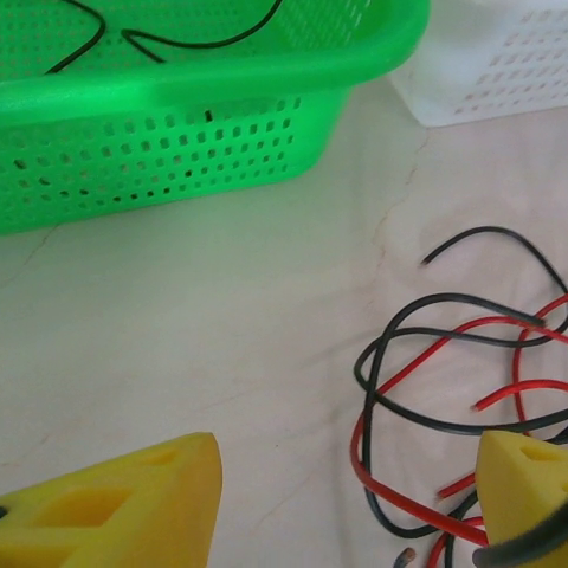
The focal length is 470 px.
(1) Right or left: which way to slide the gripper toward the green basket near (120,133)?
Solution: left
(2) Estimate the sideways and vertical offset of the white basket near (494,58) from the gripper's line of sight. In cm, please.
Solution: right: 7.2 cm, up: 7.3 cm
(3) From what the wrist cam shows, up or down to be dead-on the green basket near (120,133)?
Solution: up
(4) Forward distance along the tool axis, fingertips to the green basket near (120,133) (cm)?
Solution: about 10.6 cm
